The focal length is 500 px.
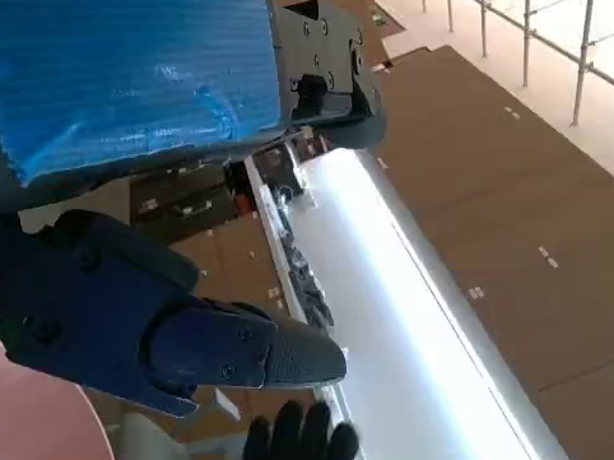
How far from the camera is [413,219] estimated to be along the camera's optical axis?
2.41m

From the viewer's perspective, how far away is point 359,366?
7.192 ft

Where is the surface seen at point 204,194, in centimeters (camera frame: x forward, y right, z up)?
(290.4, -59.9, 20.8)

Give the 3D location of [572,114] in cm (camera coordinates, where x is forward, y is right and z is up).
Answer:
(293.5, 154.3, 67.4)

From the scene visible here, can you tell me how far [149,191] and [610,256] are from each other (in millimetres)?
2446

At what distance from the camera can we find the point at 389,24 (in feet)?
13.22

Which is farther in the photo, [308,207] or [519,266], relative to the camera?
[308,207]

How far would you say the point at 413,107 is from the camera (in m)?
2.92

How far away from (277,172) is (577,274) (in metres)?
1.81

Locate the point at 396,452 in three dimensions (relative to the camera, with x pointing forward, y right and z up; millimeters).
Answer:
(1928, 346, -861)

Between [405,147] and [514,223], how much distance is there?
0.76 meters

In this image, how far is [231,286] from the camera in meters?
2.33

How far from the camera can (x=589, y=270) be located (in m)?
1.96

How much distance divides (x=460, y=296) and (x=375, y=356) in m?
0.45

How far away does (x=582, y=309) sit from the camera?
1.86 metres

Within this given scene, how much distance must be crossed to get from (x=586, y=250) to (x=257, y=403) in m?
1.43

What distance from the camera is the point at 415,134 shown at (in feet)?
9.05

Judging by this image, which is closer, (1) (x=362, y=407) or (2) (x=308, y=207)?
(1) (x=362, y=407)

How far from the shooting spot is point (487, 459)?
1838 millimetres

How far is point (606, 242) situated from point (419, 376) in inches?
36.36
